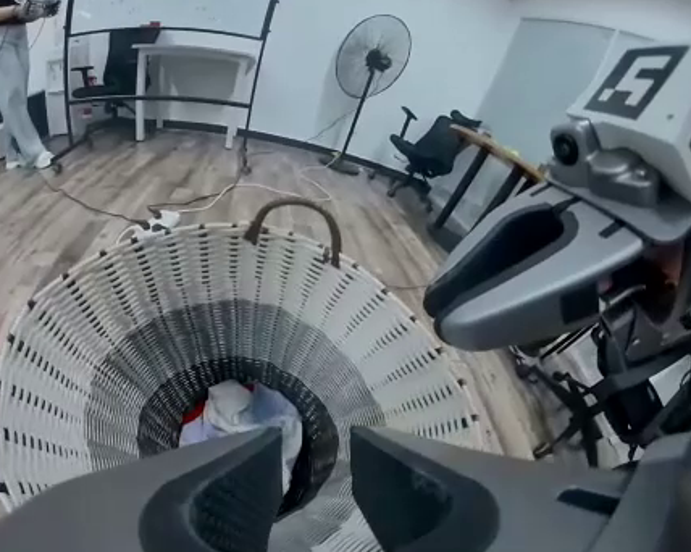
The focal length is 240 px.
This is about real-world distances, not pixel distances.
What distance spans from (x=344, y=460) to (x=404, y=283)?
88.8 centimetres

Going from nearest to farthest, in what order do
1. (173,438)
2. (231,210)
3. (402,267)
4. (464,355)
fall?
(173,438), (464,355), (231,210), (402,267)

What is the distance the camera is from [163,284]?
0.881 feet

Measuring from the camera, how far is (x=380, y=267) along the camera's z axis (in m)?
1.162

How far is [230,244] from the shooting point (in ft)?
0.983

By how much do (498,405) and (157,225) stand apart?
1.439 metres

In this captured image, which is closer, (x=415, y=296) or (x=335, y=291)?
(x=335, y=291)

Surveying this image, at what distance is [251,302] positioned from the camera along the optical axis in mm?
372

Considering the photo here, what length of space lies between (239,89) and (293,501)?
106.39 inches

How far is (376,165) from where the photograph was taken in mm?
2728

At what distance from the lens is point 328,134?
7.831ft

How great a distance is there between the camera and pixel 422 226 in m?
1.875

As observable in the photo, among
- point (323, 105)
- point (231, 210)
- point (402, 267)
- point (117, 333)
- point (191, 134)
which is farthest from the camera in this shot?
point (323, 105)

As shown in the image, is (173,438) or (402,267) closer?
(173,438)

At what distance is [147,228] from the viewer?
28.54 inches

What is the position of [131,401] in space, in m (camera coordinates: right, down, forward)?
(-0.329, 0.186, 0.260)

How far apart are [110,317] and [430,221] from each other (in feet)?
7.104

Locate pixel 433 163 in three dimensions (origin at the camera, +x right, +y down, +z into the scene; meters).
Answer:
(0.773, -0.986, 2.054)

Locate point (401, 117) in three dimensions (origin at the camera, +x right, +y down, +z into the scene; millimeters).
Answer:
(610, -1685, 2404)

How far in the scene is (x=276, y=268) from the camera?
0.334 metres

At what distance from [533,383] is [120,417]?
4.885 feet

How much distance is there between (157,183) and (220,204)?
0.410 metres
